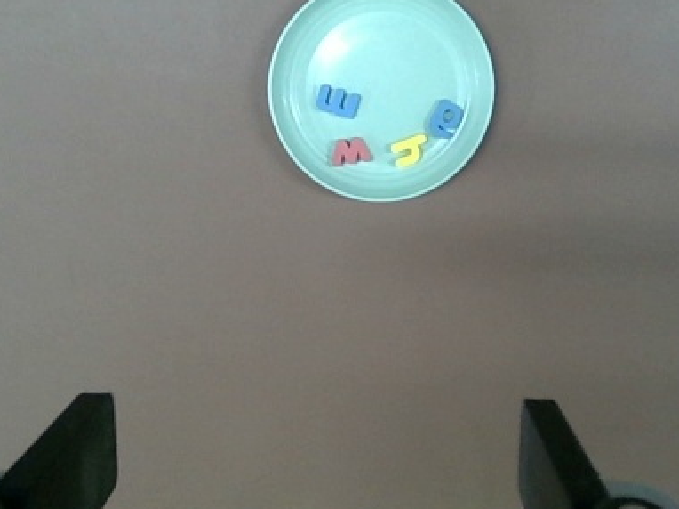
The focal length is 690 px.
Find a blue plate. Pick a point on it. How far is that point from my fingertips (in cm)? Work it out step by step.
Where the fingertips would meet: at (319, 433), depth ~ 16.4 cm
Blue plate: at (383, 77), depth ~ 62.5 cm
Forward = object depth - fingertip depth = 62.5 - 16.4 = 46.1 cm
Right of the fingertips ~ 2.9 cm
Down from the fingertips ~ -14.9 cm
Straight-line distance = sqrt(forward**2 + right**2 + down**2) = sqrt(46.1**2 + 2.9**2 + (-14.9)**2) = 48.5 cm
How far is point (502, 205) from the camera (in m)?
0.65
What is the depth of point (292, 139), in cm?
62.1
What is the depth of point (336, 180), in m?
0.63
